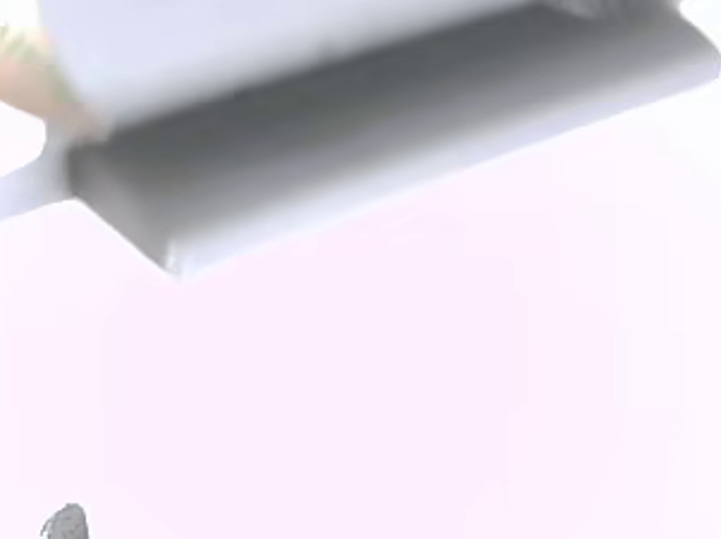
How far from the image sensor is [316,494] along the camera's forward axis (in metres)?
0.336

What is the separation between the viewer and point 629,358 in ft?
1.260

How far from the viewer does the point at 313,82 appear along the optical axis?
0.192 m

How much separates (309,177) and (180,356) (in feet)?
0.378

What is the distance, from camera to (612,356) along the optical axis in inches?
14.93

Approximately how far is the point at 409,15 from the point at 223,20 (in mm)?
28

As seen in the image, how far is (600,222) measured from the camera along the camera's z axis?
0.350 m

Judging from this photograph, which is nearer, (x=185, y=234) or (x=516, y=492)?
(x=185, y=234)

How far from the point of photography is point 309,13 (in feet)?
0.646

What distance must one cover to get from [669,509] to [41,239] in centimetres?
23.3

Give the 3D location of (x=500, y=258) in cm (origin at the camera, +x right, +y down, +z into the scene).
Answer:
(2.8, -0.2, 33.4)

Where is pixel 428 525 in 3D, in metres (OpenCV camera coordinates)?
(0.015, 0.057, 0.366)

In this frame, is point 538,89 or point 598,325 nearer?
point 538,89

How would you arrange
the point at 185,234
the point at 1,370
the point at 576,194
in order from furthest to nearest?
the point at 576,194
the point at 1,370
the point at 185,234

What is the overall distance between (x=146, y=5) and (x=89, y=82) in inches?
0.42

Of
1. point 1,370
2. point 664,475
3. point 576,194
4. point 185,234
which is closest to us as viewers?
point 185,234

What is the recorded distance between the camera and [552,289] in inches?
13.83

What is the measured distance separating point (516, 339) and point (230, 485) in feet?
0.239

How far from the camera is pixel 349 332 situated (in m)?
0.317

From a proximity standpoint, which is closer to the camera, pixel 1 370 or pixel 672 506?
pixel 1 370

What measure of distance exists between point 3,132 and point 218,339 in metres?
0.122

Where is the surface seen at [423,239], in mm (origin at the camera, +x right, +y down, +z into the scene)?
(12, -6, 316)

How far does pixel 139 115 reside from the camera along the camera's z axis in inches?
7.29
